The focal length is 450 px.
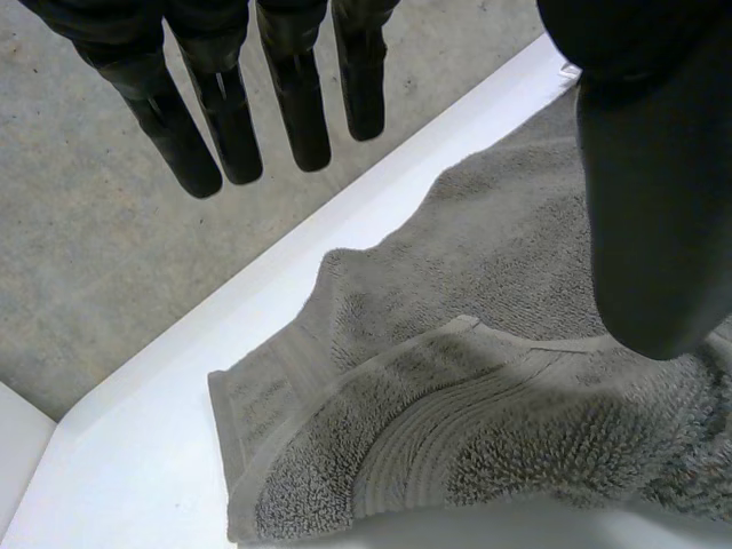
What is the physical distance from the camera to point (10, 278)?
0.61 metres

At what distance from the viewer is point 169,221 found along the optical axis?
676mm

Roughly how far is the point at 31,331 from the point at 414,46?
29.32 inches

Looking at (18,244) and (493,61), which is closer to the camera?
(18,244)

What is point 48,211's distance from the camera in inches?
24.17

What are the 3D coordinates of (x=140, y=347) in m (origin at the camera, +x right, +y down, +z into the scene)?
(-0.354, 0.107, 0.695)

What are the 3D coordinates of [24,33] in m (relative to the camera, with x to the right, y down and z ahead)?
(-0.433, -0.310, 0.564)

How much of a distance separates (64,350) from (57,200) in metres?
0.22

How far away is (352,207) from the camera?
67.2 centimetres

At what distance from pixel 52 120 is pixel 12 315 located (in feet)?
0.90

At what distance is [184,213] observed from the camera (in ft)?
2.23

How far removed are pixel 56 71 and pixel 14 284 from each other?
0.29 m

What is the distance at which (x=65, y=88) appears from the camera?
1.940 ft

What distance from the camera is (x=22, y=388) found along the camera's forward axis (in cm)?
64.8

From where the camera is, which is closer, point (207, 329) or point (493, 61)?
point (207, 329)

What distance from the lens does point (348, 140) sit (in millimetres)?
753
